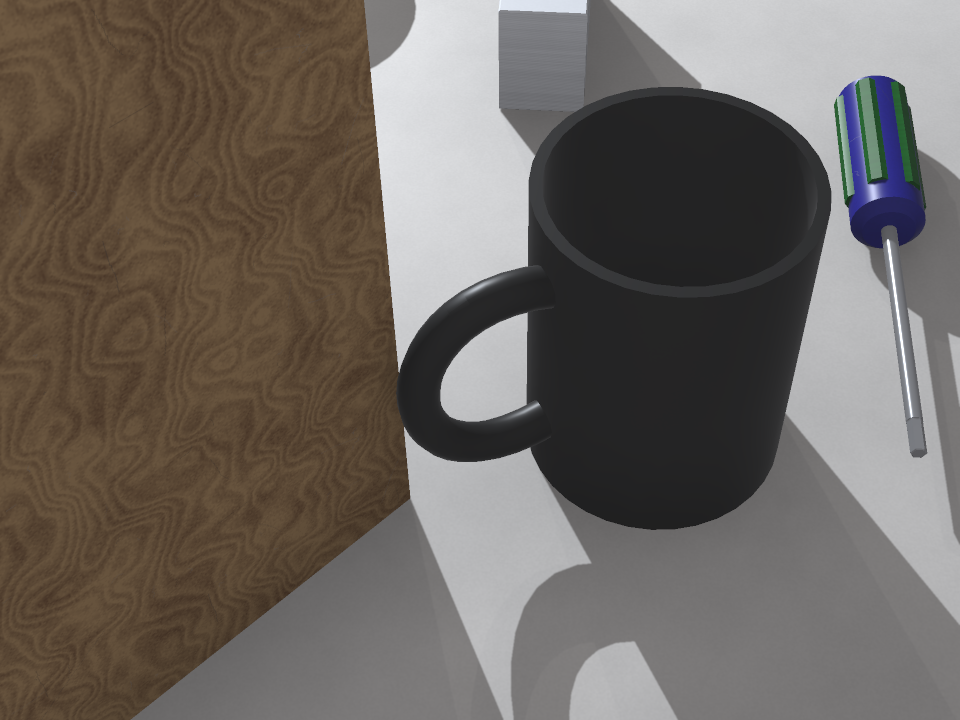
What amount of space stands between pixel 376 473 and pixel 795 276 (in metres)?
0.112

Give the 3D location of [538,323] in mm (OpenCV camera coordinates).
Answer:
(14, -8, 351)

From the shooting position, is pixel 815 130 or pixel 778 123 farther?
pixel 815 130

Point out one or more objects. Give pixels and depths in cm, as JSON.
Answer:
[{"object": "screwdriver", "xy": [885, 204], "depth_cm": 42.3}]

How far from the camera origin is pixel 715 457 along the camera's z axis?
0.359 meters

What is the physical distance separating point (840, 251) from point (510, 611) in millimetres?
152

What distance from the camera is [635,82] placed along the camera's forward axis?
48.8 centimetres

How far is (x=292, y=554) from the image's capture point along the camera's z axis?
14.17 inches

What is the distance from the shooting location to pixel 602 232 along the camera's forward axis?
38.3 cm

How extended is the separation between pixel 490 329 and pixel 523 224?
0.042 m

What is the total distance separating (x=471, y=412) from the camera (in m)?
0.404

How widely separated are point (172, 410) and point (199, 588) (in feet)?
0.197

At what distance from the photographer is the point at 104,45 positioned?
9.11 inches

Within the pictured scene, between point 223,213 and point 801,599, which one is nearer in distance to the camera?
point 223,213

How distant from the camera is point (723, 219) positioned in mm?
378

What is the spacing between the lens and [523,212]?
0.451m

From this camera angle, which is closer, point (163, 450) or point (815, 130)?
point (163, 450)

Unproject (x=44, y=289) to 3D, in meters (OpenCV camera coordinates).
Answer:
(-0.072, -0.012, 0.251)
